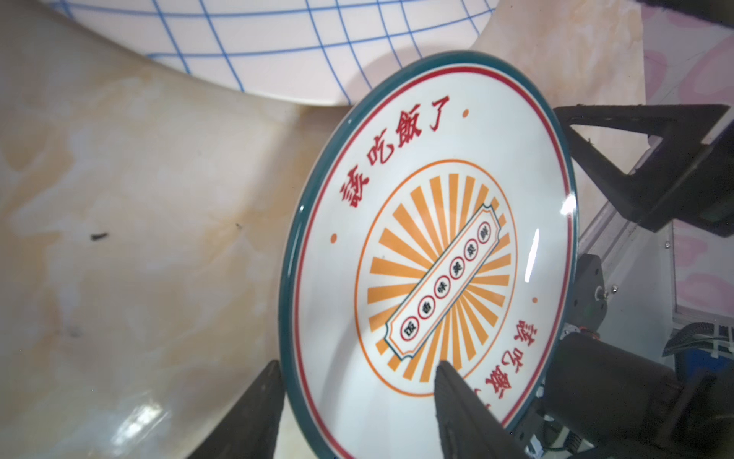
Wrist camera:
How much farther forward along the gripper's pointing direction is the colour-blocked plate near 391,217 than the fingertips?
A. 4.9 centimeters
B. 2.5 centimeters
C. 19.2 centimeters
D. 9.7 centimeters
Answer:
A
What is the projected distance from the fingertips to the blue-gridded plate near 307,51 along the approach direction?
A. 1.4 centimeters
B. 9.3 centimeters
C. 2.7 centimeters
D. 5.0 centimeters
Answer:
D
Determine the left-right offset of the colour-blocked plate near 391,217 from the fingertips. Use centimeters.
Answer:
Right: 1.8 centimeters.
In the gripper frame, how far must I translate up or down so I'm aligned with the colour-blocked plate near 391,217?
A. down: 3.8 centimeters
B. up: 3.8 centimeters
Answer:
B
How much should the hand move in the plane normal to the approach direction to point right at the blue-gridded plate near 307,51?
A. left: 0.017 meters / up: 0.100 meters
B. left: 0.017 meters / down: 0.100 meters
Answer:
A
